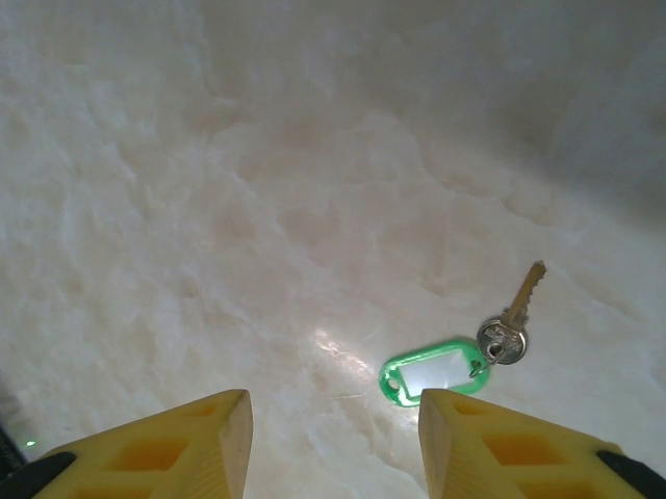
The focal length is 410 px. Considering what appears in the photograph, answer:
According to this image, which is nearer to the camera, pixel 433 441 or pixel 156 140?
pixel 433 441

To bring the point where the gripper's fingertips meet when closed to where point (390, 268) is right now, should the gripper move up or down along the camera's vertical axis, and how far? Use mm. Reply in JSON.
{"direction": "up", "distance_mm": 29}

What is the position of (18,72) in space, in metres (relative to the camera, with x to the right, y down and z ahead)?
(-0.229, -0.132, 0.295)

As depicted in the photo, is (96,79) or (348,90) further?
(96,79)

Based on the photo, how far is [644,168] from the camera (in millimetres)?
132

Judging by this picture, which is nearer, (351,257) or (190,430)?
(190,430)

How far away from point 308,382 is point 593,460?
15.8cm

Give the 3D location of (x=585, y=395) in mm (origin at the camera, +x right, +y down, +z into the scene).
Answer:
(92, 52, 148)

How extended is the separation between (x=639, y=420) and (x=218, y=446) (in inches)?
5.79

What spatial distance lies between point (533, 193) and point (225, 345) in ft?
0.568

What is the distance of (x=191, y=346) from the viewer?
243mm

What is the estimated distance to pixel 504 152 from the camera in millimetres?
151

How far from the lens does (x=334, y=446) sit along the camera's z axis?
204 millimetres

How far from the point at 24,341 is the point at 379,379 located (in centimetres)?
31.9

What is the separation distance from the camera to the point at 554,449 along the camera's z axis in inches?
2.57

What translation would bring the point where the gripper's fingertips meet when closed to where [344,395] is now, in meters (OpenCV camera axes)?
(0.005, 0.033, 0.104)

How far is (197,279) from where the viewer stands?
234 mm

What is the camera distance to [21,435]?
364 mm

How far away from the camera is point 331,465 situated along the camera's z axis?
0.206 meters

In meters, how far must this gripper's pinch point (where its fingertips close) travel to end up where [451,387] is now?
0.094

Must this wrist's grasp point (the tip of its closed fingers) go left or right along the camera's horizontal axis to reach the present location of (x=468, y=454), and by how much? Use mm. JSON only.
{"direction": "right", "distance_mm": 20}

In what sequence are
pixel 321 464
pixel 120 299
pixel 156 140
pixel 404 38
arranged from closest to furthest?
pixel 404 38 → pixel 321 464 → pixel 156 140 → pixel 120 299

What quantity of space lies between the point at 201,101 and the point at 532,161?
166 millimetres

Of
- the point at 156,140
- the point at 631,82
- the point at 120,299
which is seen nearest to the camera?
the point at 631,82

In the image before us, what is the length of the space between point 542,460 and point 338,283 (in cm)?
12.9

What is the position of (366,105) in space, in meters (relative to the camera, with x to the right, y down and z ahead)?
(0.014, -0.063, 0.174)

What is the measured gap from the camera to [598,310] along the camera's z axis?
0.143m
